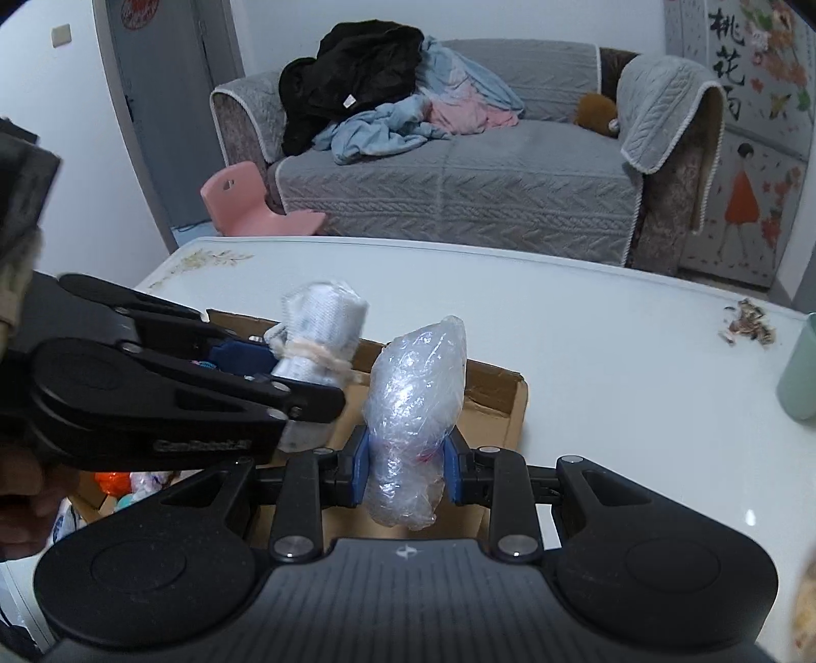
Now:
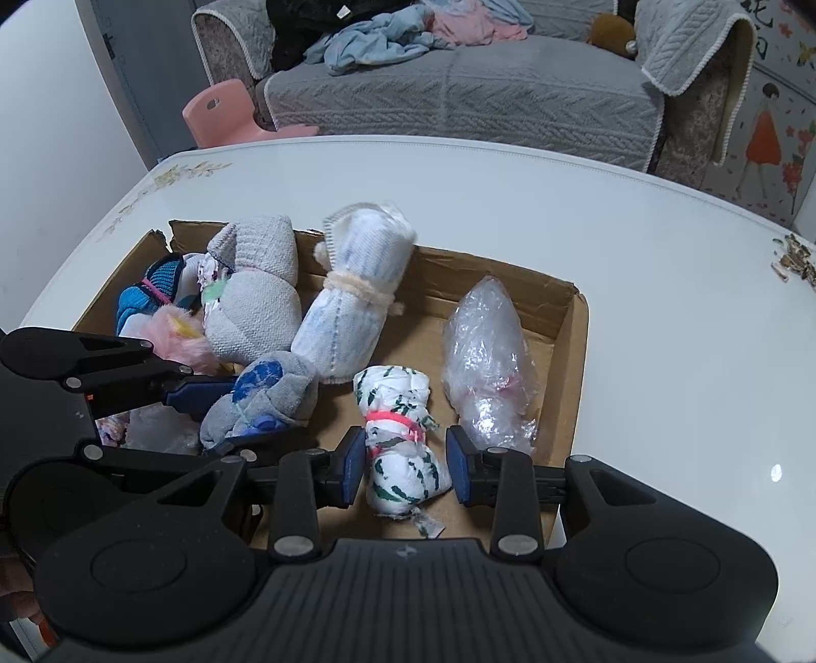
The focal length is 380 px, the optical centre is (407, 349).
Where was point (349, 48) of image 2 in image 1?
[354, 138]
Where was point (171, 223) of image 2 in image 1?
[208, 312]
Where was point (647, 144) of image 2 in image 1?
[628, 222]
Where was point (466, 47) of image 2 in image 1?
[462, 136]
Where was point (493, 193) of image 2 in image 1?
[472, 295]
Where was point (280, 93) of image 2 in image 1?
[290, 178]
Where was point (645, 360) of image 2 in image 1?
[588, 427]
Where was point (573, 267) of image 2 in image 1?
[533, 356]
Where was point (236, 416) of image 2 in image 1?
hidden
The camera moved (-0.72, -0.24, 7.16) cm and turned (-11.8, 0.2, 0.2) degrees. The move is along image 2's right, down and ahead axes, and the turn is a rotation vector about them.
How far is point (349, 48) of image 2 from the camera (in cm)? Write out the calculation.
In image 1: (354, 138)
Lens distortion: too large to triangulate
Depth by eye ≈ 80.4 cm
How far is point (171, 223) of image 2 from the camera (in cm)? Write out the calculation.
In image 1: (208, 312)
Lens distortion: too large to triangulate
Depth by eye ≈ 26.0 cm
